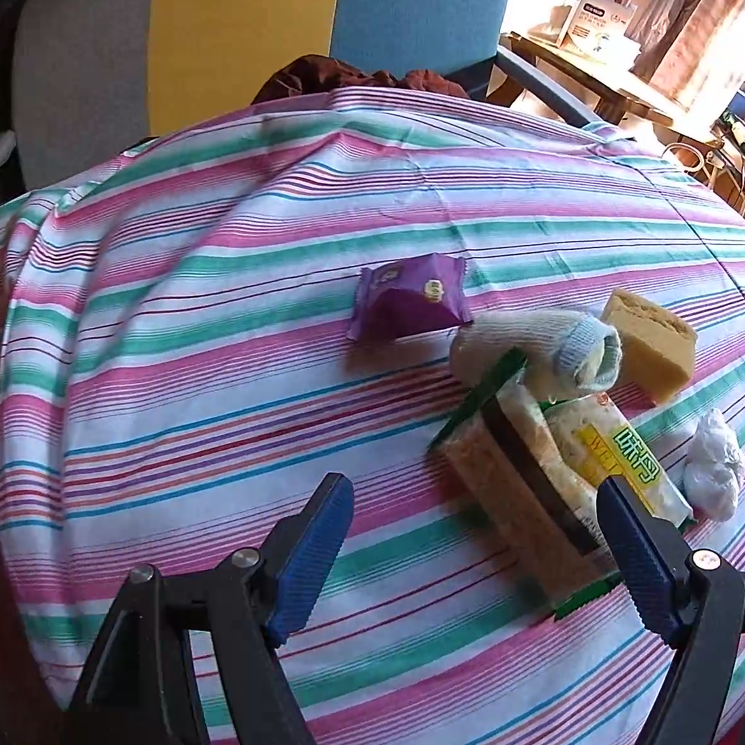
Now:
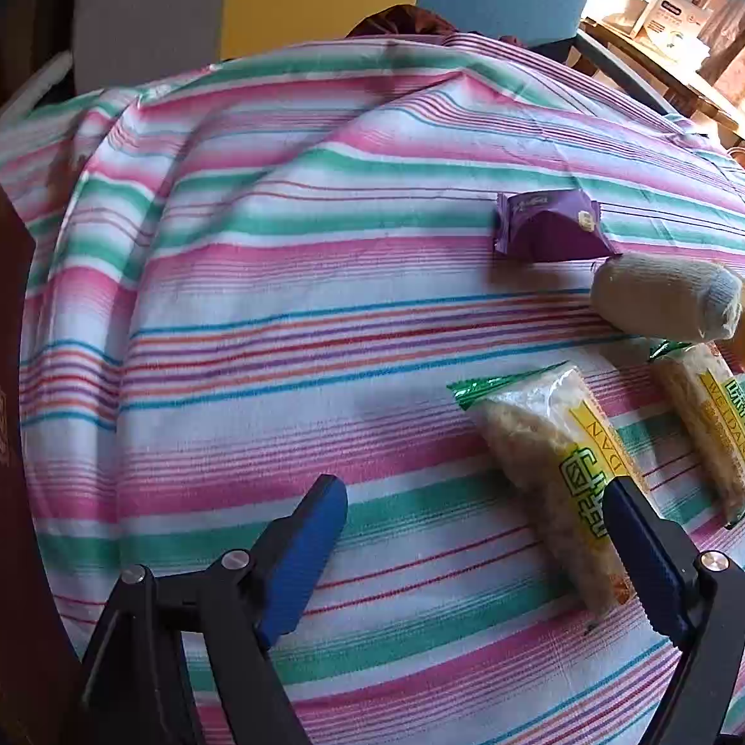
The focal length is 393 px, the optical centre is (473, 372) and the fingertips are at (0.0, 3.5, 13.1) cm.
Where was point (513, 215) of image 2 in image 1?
[368, 294]
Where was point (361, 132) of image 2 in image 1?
[232, 229]
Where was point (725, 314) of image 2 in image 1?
[577, 375]
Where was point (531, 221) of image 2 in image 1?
[378, 301]
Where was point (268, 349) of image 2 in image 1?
[160, 461]
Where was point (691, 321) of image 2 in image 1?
[542, 387]
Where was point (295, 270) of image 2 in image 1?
[176, 385]
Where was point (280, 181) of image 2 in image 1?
[161, 297]
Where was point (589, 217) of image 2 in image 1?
[438, 285]
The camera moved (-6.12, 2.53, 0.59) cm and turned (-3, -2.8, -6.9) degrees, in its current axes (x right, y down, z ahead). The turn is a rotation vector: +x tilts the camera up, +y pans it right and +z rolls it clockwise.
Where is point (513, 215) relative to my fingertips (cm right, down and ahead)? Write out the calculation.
Match in image 1: (368, 294)
Lens distortion: small
Without the rotation = (368, 294) rotated by (3, 2.8, 6.9) degrees = (398, 262)
Parallax in x = 398 - 513 = -115 px
Pixels from centre = 398 - 473 = -75 px
Depth = (focal length * move right - pixels from centre * move ahead) / parallax = (393 * (-6.12) - (-75) * 0.59) / (-115) = (-2405.16 - (-44.25)) / (-115) = -2360.91 / (-115) = 20.5 cm
Right of the camera ≈ 2.2 cm
Down from the camera ≈ -8.8 cm
Offset = (right, down, depth) - fingertips = (2.2, -8.8, 20.5) - (0.0, 3.5, 13.1) = (2.2, -12.3, 7.4) cm
Would closing now pinch that exact spot? no
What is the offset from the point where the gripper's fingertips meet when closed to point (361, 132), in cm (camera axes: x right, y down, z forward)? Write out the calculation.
Match in image 1: (232, 229)
Lens distortion: too large to triangulate
Depth by eye ≈ 19.3 cm
Right of the camera ≈ -6.6 cm
Down from the camera ≈ -14.1 cm
Offset = (right, down, depth) - fingertips = (-6.6, -14.1, 19.3) - (0.0, 3.5, 13.1) = (-6.6, -17.6, 6.2) cm
Would closing now pinch that exact spot? no
